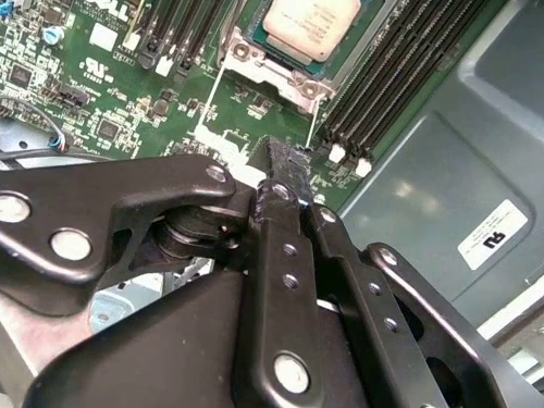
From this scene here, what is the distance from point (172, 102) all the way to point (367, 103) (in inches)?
4.68

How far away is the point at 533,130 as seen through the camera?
19.0 cm

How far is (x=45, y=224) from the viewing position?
0.07 meters

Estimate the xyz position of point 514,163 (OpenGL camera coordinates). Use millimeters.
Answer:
(104, 18, -190)

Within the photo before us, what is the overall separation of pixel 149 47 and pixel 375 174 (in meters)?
0.16

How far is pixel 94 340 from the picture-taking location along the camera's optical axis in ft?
0.20

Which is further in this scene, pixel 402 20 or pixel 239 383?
pixel 402 20

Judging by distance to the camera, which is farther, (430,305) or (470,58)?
(470,58)

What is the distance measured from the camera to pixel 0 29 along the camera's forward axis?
22.9 cm

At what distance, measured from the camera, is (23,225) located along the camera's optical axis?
0.07 metres

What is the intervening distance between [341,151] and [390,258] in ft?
0.49

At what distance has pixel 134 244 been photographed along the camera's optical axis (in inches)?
3.81

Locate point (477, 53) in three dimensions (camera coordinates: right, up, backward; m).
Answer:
(0.118, 0.087, -0.250)

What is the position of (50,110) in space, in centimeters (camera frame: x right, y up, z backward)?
(-13.8, 5.8, -25.7)

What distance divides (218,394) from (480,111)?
211 mm

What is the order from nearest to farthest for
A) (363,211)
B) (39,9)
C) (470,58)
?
(39,9), (470,58), (363,211)

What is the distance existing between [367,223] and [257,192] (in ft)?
0.55

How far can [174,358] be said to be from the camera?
64mm

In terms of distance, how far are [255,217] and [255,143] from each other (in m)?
0.17

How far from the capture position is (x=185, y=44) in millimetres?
238

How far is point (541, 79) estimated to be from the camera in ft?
0.67

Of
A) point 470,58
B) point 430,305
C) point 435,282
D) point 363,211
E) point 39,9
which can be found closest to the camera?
point 430,305

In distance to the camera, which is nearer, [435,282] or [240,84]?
[435,282]
